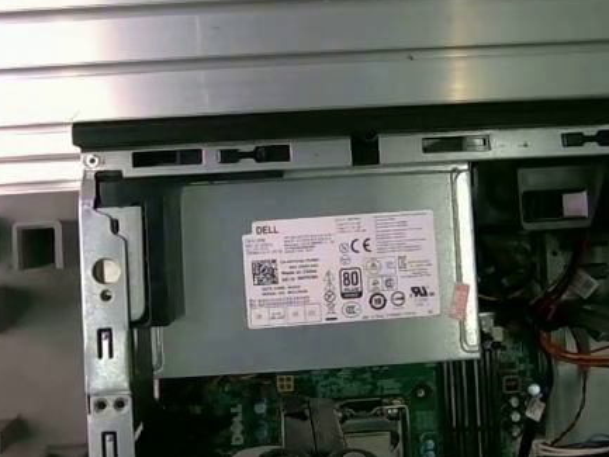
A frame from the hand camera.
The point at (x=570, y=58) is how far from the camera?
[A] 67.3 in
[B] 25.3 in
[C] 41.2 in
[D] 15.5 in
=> [D]
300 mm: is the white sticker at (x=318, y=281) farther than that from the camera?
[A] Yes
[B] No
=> [B]
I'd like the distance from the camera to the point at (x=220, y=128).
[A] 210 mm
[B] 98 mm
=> [A]
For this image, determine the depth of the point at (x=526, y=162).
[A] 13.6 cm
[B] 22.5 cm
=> [B]
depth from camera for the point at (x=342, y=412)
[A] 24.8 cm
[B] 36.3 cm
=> [B]
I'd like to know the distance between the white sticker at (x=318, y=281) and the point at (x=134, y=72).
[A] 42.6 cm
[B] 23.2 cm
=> [B]
